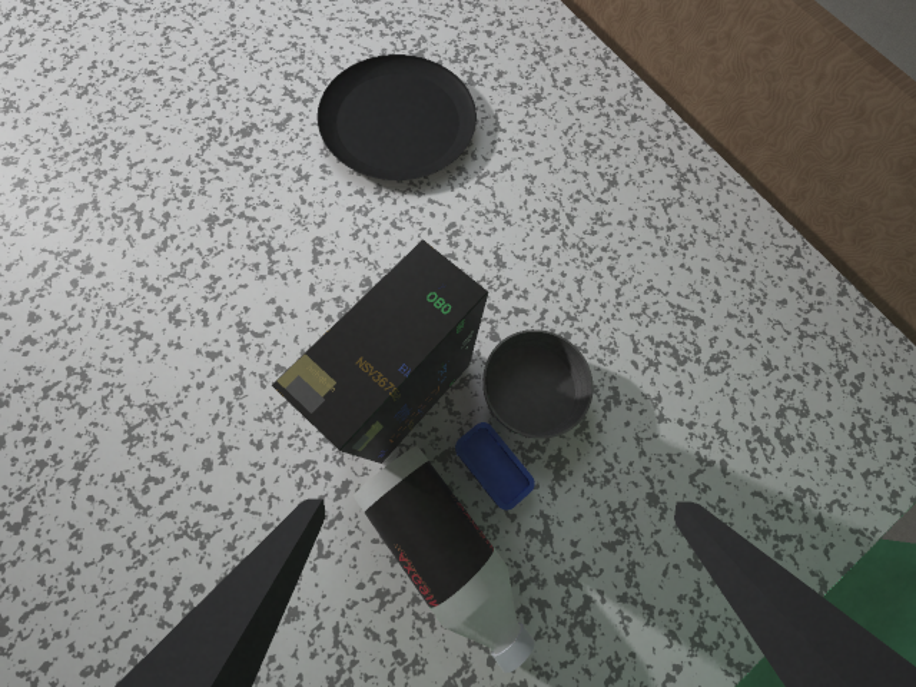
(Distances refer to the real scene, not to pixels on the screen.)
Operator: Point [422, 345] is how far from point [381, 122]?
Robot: ~0.360 metres
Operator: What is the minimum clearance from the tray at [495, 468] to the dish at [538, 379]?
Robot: ~0.007 metres
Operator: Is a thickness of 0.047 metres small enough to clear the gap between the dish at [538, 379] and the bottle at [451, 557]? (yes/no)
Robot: yes
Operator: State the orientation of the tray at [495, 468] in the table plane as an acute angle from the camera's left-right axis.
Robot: ~51 deg
